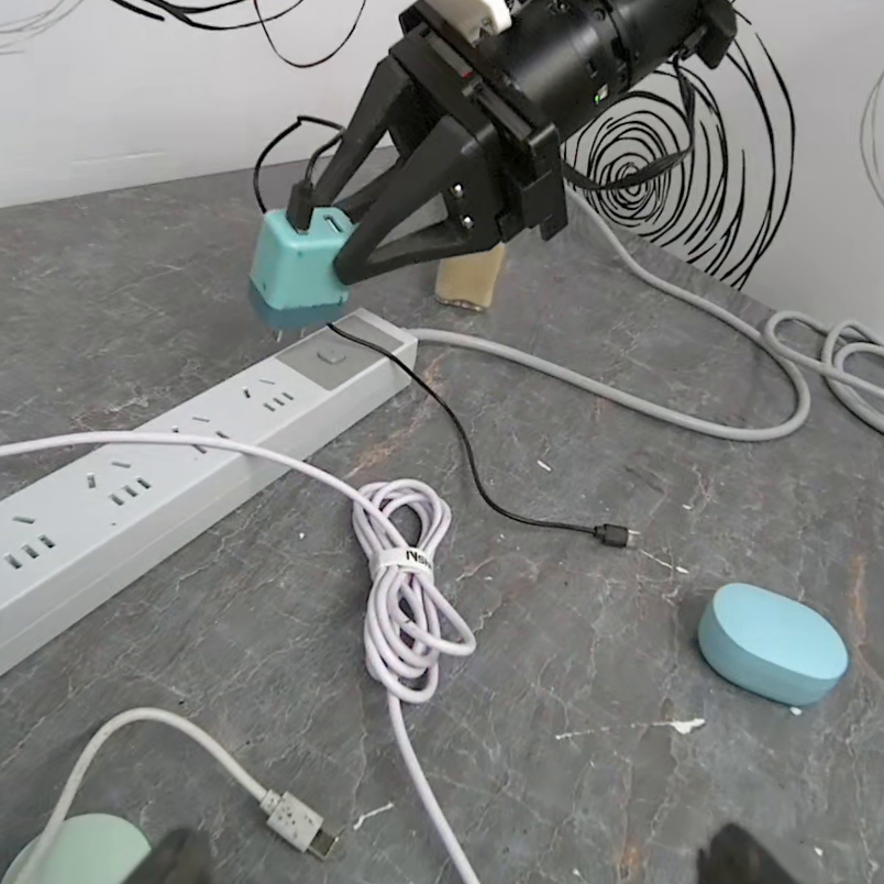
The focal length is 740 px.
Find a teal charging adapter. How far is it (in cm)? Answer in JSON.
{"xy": [299, 295], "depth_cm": 32.9}
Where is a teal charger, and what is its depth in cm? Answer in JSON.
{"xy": [769, 643], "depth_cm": 31.3}
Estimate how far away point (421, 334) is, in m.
0.466
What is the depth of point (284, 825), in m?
0.238
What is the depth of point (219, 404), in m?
0.347
